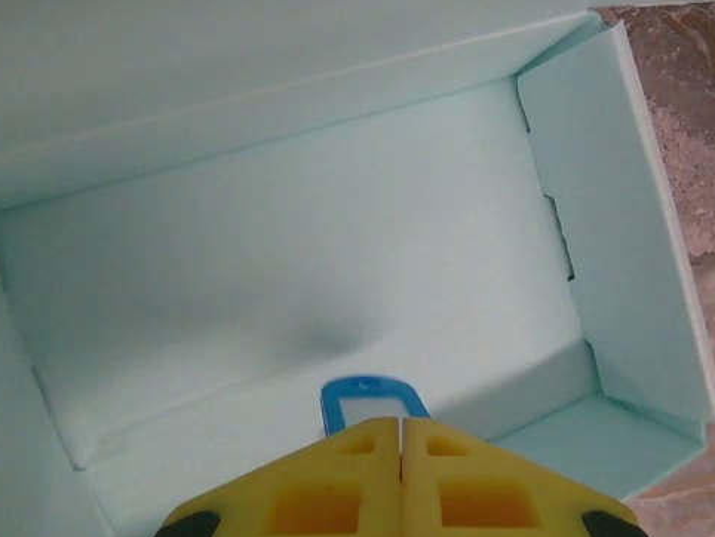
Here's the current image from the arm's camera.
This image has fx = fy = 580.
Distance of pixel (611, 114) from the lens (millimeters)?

The depth is 134 millimeters.

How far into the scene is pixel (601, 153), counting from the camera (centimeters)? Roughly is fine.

Maybe 14 centimeters.

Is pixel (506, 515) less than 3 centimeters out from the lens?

Nope

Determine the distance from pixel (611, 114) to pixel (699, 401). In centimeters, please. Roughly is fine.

My estimate is 7 centimeters.

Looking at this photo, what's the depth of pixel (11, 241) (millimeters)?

About 138 millimeters.

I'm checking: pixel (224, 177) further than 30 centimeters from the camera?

Nope

